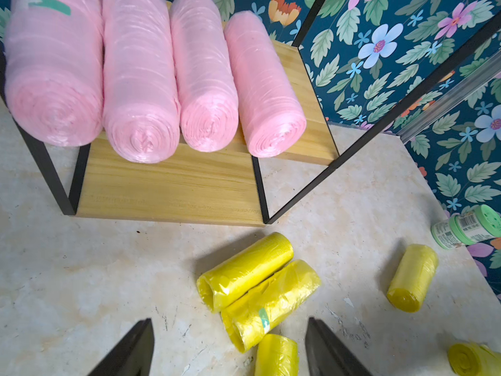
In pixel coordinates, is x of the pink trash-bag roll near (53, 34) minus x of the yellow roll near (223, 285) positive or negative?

negative

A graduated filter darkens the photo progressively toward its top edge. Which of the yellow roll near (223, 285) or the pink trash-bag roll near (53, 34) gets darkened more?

the pink trash-bag roll

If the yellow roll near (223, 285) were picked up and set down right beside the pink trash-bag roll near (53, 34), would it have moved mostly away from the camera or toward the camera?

toward the camera

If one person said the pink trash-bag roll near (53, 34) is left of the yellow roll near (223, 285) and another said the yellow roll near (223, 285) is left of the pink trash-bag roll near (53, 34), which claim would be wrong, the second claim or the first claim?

the second claim

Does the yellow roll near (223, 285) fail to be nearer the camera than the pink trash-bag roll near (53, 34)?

yes

